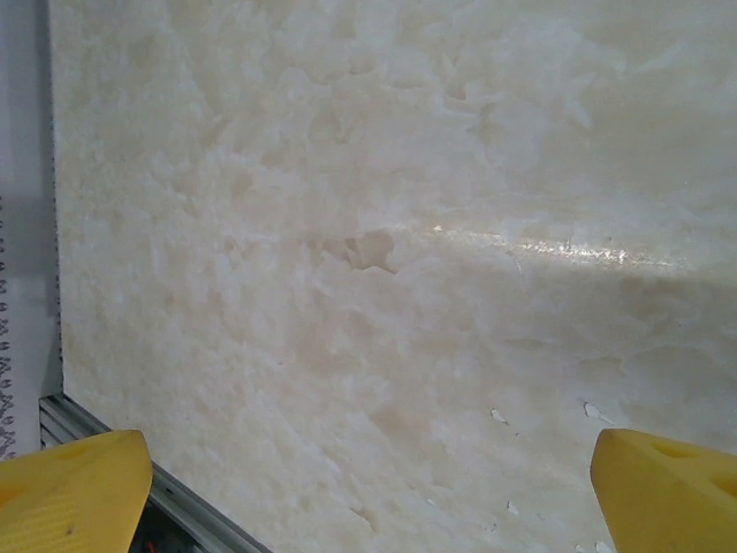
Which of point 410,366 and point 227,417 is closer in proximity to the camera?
point 410,366

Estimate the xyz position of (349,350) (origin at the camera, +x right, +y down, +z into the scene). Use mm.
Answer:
(-14, 49, 320)

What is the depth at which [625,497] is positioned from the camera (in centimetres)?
8.3

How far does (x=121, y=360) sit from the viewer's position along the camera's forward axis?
0.53m

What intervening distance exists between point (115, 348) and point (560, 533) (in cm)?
50.2

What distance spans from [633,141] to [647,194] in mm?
25

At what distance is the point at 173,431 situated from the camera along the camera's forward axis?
474 mm

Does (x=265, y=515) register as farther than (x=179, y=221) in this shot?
No

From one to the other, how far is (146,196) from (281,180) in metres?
0.20

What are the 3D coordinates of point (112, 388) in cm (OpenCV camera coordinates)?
(-31.5, 13.2, 55.1)

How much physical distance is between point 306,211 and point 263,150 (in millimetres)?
66

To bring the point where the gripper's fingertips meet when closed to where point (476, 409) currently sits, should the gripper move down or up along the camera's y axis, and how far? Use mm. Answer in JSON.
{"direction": "down", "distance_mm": 40}

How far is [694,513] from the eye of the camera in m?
0.07

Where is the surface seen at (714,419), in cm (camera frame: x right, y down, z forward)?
(15.4, 6.2, 19.9)

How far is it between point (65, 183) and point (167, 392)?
318 mm

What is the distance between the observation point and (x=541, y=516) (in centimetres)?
25.0

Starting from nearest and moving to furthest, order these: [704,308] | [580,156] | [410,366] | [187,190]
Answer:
[704,308] → [580,156] → [410,366] → [187,190]

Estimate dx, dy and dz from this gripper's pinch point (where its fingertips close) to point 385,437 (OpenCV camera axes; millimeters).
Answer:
(11, 71, 216)

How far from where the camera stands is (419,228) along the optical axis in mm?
278

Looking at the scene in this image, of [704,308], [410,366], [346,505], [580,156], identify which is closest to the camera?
[704,308]

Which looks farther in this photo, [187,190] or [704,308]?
[187,190]

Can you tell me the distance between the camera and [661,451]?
0.262 ft

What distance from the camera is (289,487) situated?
37.3 cm

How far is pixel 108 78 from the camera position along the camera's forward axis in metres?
0.48

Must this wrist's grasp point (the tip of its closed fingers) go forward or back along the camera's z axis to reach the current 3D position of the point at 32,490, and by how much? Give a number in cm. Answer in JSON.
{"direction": "back", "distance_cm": 2.7}

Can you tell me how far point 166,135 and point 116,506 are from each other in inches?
16.47

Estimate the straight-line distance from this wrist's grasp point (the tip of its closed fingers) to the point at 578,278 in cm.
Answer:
17.4
